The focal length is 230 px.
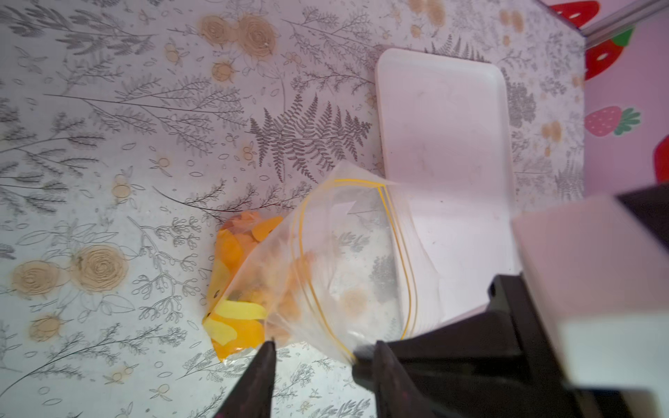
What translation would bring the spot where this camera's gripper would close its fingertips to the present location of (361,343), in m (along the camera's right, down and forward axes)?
(0.019, 0.014, 0.033)

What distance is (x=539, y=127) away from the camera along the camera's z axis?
1.482 feet

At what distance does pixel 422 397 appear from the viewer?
65mm

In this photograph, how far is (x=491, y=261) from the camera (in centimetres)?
38.9

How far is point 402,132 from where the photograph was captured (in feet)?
1.075

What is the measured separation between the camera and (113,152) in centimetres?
21.2

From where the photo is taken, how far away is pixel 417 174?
1.104 feet

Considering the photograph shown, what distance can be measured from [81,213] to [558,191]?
0.739m

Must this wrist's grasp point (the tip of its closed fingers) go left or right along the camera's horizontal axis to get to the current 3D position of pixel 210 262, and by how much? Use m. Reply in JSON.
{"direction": "left", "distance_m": 0.118}

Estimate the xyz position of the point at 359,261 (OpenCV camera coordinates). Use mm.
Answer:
(42, 53, 301)

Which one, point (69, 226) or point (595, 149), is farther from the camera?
point (595, 149)

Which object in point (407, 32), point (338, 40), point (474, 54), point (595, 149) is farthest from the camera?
point (595, 149)

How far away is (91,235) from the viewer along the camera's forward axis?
0.205 metres

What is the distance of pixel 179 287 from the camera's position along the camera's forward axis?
229 mm

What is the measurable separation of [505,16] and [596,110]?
1.204 feet

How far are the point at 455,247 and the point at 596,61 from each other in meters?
0.598

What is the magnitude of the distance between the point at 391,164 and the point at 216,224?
0.754 ft

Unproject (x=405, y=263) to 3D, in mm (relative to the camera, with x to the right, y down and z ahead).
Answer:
(109, 60, 324)

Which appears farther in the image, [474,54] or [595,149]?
[595,149]

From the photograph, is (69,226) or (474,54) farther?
(474,54)

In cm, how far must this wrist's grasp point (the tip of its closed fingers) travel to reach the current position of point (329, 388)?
23.9

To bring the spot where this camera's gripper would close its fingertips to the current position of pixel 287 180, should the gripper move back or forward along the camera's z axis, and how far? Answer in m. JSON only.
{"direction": "forward", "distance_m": 0.174}

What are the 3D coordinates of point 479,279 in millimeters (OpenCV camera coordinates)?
(249, 95, 378)

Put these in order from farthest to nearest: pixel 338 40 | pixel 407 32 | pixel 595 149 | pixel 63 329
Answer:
pixel 595 149 → pixel 407 32 → pixel 338 40 → pixel 63 329

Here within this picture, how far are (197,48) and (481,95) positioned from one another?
0.419 m

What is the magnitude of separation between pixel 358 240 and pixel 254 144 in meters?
0.164

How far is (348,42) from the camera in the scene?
30.1cm
